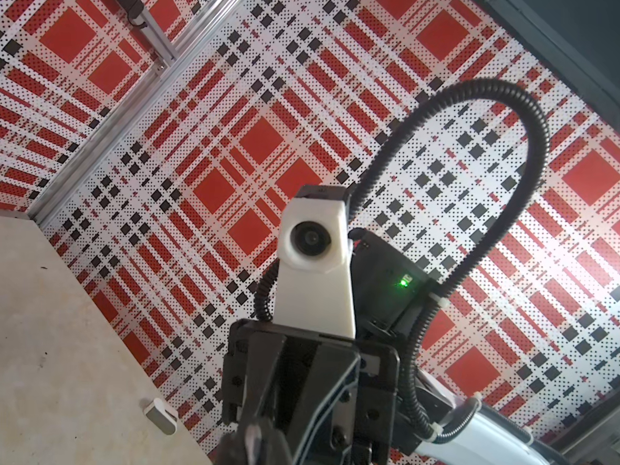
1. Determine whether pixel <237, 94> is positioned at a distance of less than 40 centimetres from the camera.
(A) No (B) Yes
(A) No
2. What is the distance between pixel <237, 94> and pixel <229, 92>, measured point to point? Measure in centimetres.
2.0 centimetres
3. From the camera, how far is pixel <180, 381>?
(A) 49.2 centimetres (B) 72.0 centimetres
(B) 72.0 centimetres
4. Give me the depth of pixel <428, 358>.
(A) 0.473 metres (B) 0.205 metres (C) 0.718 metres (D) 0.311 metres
(C) 0.718 metres
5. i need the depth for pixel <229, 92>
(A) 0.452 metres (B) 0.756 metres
(B) 0.756 metres
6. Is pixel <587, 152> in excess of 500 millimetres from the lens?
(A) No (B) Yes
(B) Yes
